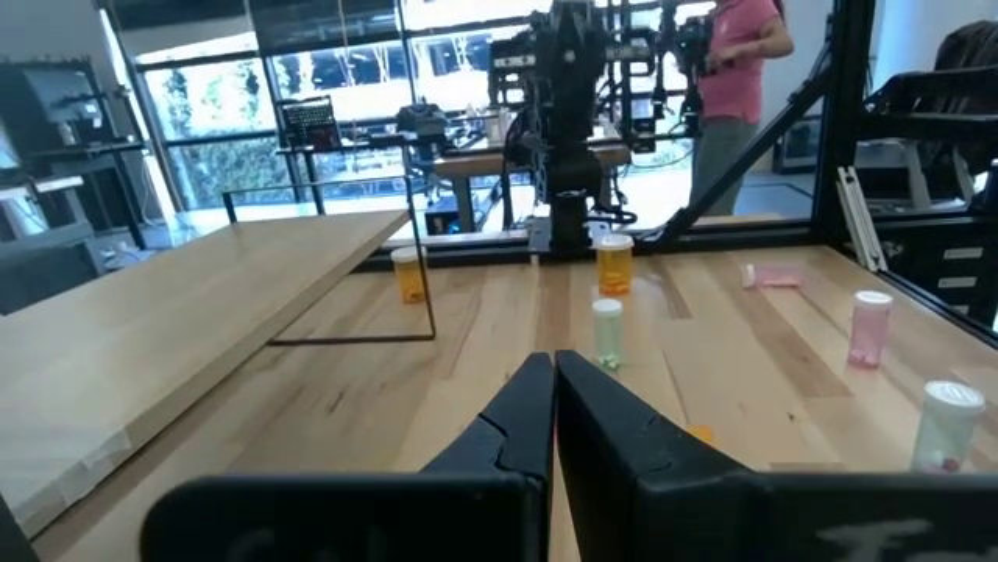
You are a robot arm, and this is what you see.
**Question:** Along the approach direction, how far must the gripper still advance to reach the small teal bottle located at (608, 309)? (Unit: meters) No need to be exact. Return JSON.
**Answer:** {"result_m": 0.34}

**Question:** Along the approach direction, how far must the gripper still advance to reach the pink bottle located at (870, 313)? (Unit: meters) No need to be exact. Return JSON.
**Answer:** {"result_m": 0.28}

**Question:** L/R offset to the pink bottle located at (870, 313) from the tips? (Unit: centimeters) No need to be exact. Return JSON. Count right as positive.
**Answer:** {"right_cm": 29}

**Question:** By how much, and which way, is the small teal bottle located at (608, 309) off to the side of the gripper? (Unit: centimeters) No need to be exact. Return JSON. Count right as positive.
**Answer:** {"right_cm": 9}

